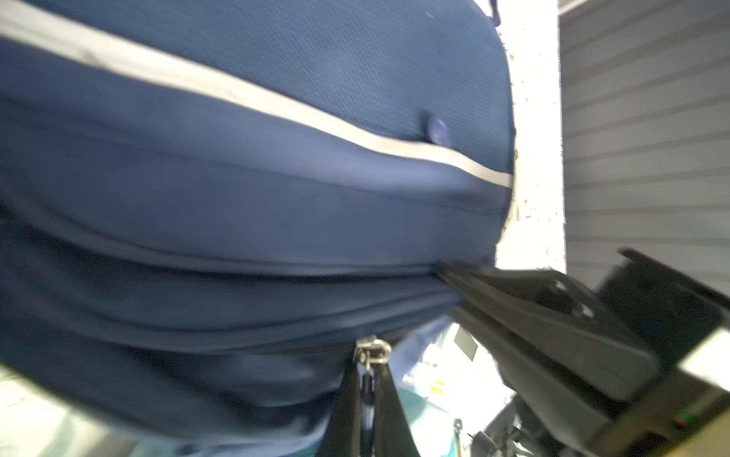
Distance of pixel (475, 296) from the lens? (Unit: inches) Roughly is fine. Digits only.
5

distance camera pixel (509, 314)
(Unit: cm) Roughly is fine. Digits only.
11

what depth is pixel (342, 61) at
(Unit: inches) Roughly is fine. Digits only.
3

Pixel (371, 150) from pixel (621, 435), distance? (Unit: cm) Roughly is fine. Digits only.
15

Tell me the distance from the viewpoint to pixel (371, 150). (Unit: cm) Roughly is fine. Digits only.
9

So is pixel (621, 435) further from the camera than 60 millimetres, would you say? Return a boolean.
true

